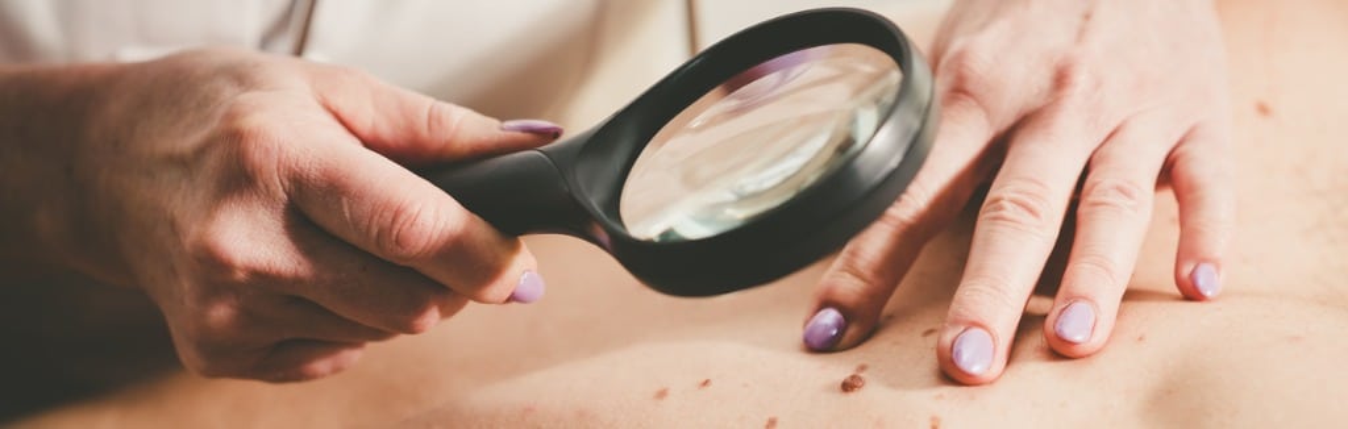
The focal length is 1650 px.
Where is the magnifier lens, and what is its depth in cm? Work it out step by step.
Pixel: (756, 141)
Opposite edges: (624, 221), (894, 62)
Size in pixels = √((894 - 624)² + (221 - 62)²) = 313 px
Physical size ≈ 8.0 cm
Depth = focal length · physical size / size in pixels = 1650 · 8.0 / 313 = 42.2 cm
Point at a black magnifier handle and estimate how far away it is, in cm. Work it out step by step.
Pixel: (511, 192)
Opposite edges: (417, 171), (581, 212)
Size in pixels = √((581 - 417)² + (212 - 171)²) = 169 px
Physical size ≈ 4.5 cm
Depth = focal length · physical size / size in pixels = 1650 · 4.5 / 169 = 43.9 cm
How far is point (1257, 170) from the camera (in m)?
0.540
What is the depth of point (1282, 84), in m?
0.562
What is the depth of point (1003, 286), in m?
0.466
